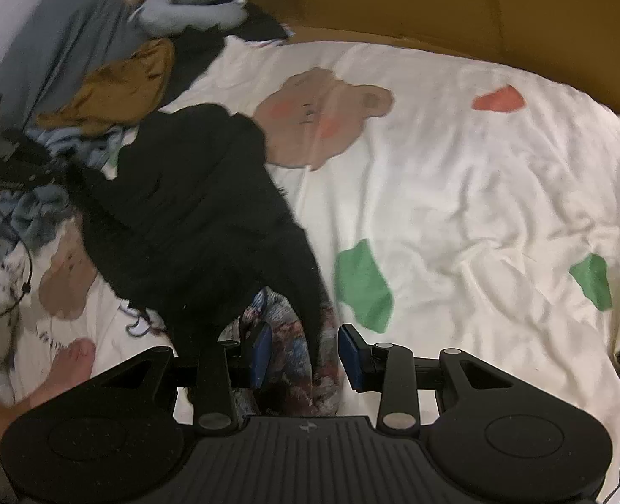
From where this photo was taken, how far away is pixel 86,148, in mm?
508

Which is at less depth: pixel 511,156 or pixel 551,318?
pixel 551,318

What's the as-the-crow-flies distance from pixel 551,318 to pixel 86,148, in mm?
777

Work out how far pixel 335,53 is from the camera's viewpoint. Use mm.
464

